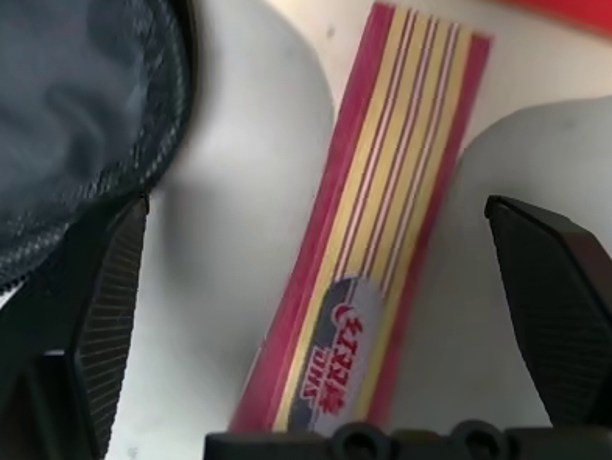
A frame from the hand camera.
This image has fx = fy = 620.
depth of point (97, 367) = 9.8 cm
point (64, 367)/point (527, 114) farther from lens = point (527, 114)
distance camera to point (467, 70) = 14.2 cm
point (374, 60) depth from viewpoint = 14.1 cm
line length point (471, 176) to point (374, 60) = 3.8 cm
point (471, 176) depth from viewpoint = 15.1 cm
